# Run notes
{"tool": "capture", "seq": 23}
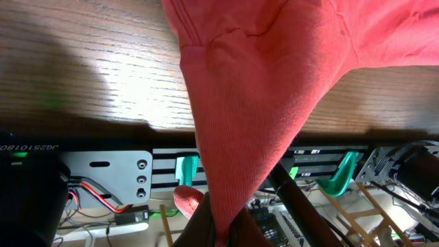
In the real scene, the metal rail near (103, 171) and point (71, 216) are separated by 4.9 cm, point to point.
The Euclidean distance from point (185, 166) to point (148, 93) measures 8.4 cm.
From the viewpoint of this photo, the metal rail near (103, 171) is 19.5 cm away.
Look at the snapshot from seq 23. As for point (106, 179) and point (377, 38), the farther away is point (377, 38).
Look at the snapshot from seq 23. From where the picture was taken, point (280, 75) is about 16.6 cm away.
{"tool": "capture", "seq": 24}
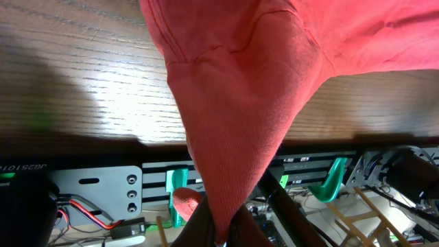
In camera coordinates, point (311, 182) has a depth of 32.9 cm.
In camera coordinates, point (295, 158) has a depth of 29.4 cm.
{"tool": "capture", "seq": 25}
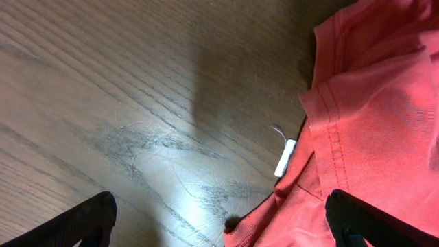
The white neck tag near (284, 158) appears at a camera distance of 17.6 cm.
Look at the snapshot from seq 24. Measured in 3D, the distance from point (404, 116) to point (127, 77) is 42.0 cm.
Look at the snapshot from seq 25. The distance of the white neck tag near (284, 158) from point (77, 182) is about 17.3 cm.
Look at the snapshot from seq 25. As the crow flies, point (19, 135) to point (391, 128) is 28.0 cm.
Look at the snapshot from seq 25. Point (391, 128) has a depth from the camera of 14.9 cm.
